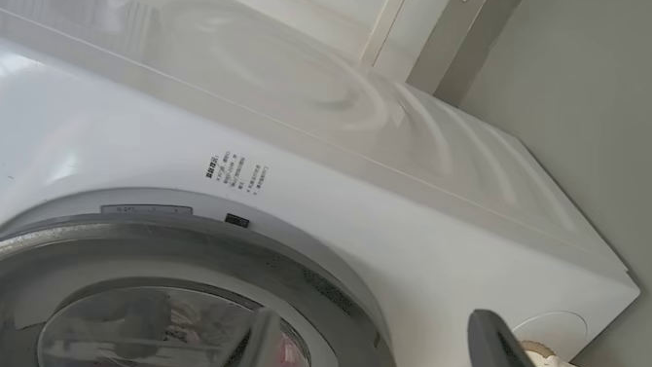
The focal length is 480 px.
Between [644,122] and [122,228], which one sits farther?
[644,122]

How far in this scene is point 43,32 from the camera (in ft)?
1.315

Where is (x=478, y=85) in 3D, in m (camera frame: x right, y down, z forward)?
(0.349, -0.223, 1.098)

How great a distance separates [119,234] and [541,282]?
403 millimetres

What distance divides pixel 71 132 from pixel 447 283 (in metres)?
0.365

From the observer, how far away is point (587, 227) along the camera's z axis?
0.571m

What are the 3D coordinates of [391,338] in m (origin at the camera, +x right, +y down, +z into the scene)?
(0.073, 0.172, 0.508)

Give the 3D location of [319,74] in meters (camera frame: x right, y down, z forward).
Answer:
(-0.007, -0.135, 0.622)

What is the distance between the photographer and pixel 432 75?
1.156 metres

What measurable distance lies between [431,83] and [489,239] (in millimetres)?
761

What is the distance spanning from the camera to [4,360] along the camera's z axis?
48.2 centimetres

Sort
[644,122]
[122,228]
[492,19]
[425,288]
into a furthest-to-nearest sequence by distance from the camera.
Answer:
[492,19] → [644,122] → [425,288] → [122,228]

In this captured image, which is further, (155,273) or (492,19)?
(492,19)

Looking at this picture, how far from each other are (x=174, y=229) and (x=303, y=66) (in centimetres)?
31.5

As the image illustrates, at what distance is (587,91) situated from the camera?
2.397ft

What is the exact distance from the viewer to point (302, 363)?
50.8cm

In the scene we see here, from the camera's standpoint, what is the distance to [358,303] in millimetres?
422

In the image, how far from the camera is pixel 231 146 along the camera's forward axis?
0.404 metres

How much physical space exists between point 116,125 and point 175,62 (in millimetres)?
96

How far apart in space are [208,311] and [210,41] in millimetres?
293

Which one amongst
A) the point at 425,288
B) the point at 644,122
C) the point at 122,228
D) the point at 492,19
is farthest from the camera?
the point at 492,19

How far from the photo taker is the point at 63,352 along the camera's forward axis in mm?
516
